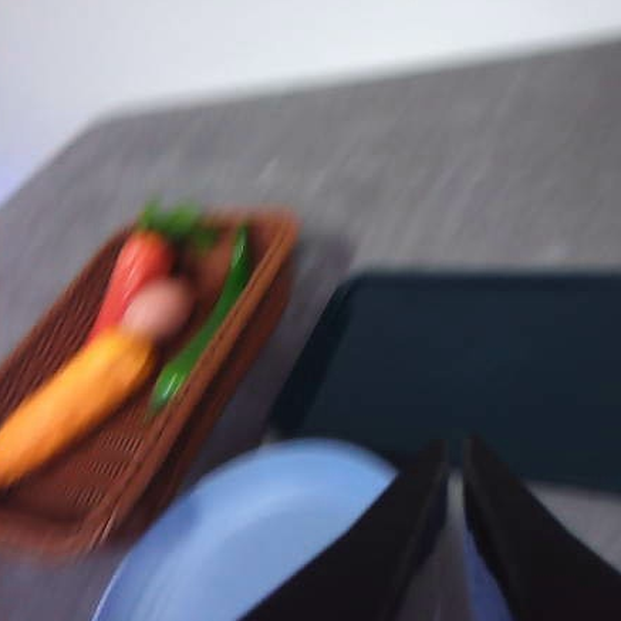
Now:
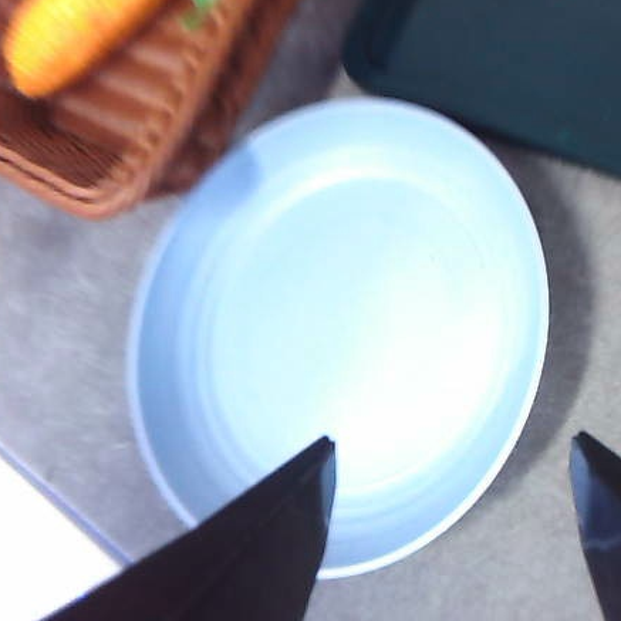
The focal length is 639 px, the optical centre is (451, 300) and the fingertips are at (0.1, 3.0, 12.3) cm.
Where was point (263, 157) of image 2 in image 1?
[204, 500]
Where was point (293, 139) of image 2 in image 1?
[230, 484]
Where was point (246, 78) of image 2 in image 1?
[191, 446]
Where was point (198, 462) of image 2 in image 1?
out of view
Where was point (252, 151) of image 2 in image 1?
[194, 498]
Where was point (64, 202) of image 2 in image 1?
[26, 558]
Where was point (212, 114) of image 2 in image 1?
[164, 473]
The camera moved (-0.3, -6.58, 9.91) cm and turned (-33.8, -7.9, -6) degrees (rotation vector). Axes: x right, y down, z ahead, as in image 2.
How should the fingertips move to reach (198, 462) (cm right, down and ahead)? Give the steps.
Same point in image 1: out of view, so can't triangulate
Estimated depth ≈ 29.6 cm
Right of the camera = (x - centre x) × depth / focal length = (198 - 451) × 29.6 / 639 = -11.7 cm
Down from the camera = (y - centre y) × depth / focal length = (462 - 300) × 29.6 / 639 = 7.5 cm
From the fingertips = (right, down, depth) - fingertips = (-11.7, 7.5, 29.6) - (0.1, 3.0, 12.3) = (-11.8, 4.5, 17.3) cm
Between the fingers? no
